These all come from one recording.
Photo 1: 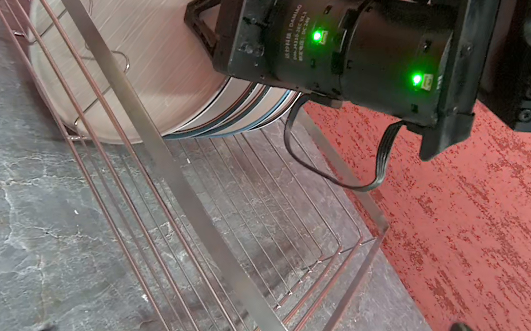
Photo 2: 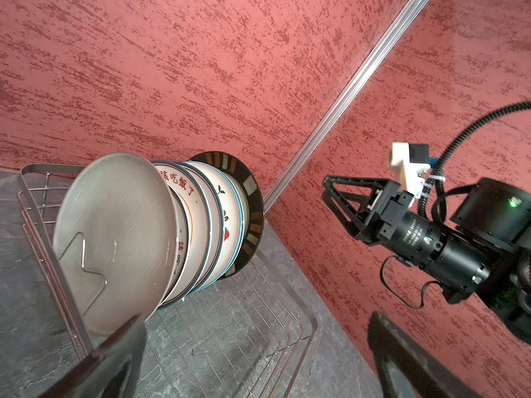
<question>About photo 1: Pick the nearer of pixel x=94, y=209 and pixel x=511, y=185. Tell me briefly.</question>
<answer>It's pixel x=94, y=209.</answer>
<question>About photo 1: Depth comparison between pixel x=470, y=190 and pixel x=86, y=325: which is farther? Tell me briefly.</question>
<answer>My answer is pixel x=470, y=190.</answer>
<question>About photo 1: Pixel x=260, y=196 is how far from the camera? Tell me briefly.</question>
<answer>Approximately 52.9 cm.</answer>
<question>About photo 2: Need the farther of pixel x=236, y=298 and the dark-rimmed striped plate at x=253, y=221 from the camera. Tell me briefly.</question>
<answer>Pixel x=236, y=298, it's more distant.</answer>
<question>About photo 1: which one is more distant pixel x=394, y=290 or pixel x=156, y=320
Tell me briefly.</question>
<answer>The farther one is pixel x=394, y=290.</answer>
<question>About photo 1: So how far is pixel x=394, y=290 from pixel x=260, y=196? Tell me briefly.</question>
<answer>approx 31.9 cm</answer>
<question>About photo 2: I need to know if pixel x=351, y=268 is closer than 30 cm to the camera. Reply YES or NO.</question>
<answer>NO.</answer>
